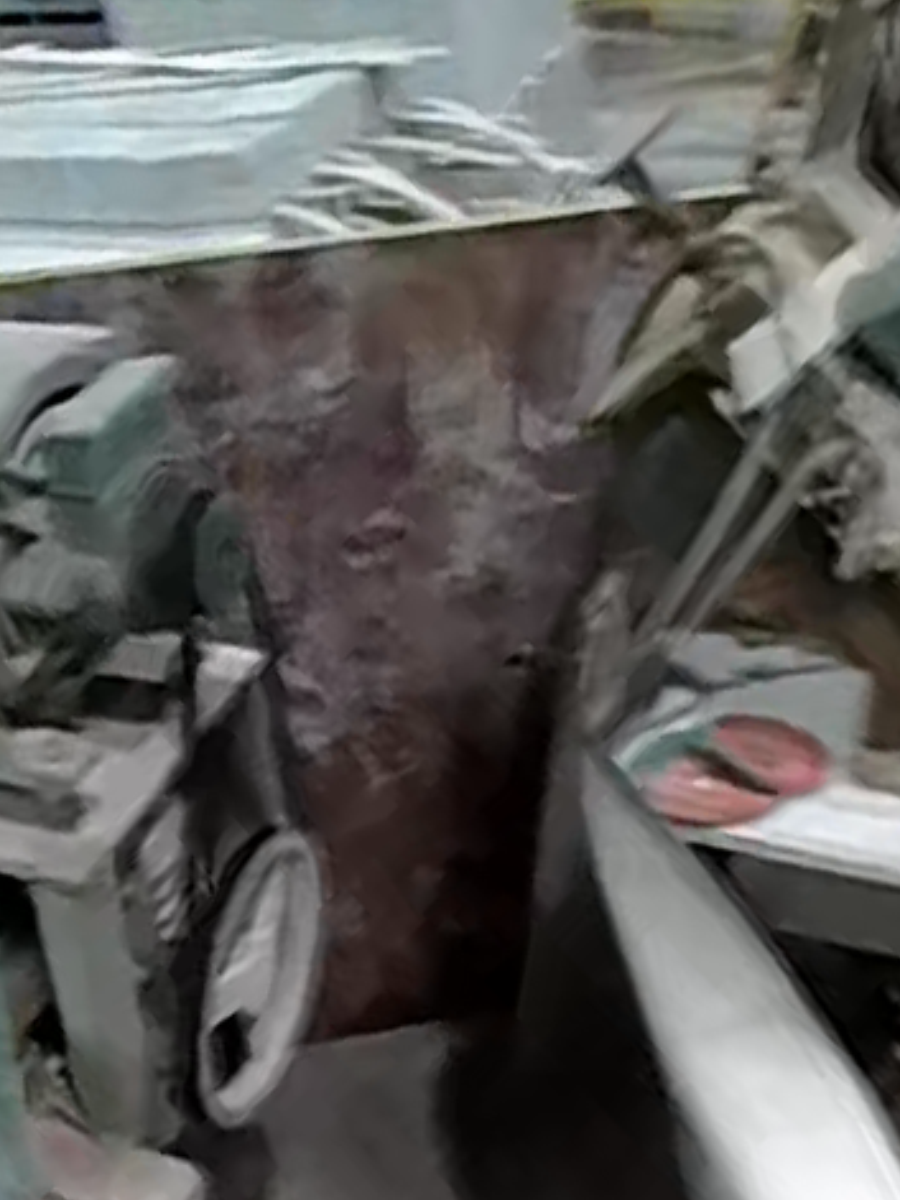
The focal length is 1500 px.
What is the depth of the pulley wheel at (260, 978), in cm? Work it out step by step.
Edges: (280, 830), (241, 1126)
Actual span ≈ 21.0 cm
Apparent span = sqrt((280 - 241)^2 + (1126 - 830)^2) = 299 px
Distance from the camera = focal length * actual span / apparent span = 1500 * 21.0 / 299 = 105.4 cm
